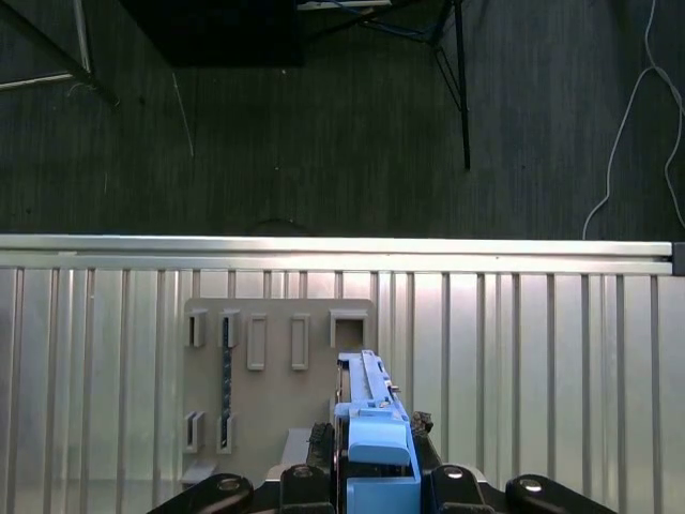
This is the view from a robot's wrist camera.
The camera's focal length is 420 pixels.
am i right that the spot at <353, 339> is further from camera than the spot at <33, 177>
Reply YES or NO.
NO
Could you estimate how far the spot at <21, 369> is from the camera? (in feet)
1.5 feet
Judge whether the spot at <186, 448> lies more than 3 feet away from the camera. Reply YES or NO.
NO
Say how far the spot at <33, 177> is from the spot at <21, 369>. (in feet)
3.5 feet
For this image, is the spot at <587, 206> less than 8 feet away from the camera? Reply YES or NO.
YES
Depth of the spot at <440, 109> from the viewer? (in feet)
4.1 feet
How far is the spot at <186, 135> from where the picture was taken? (in feet)
4.2 feet
